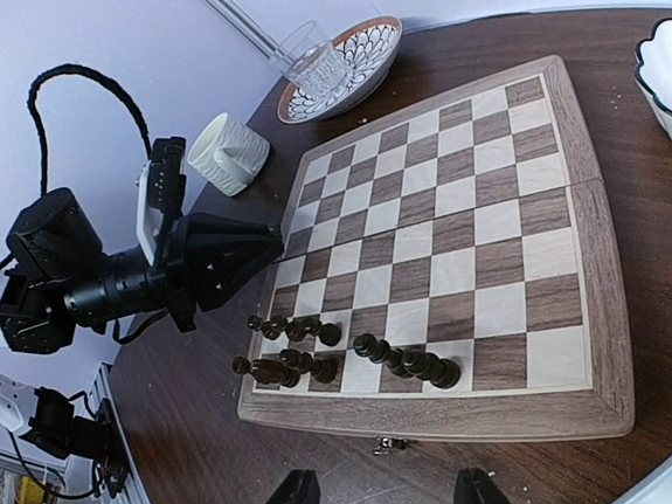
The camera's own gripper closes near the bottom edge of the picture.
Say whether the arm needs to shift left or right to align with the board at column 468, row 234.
Right
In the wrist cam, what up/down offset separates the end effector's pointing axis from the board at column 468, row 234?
Up 0.013 metres
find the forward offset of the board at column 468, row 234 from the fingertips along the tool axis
0.176 metres
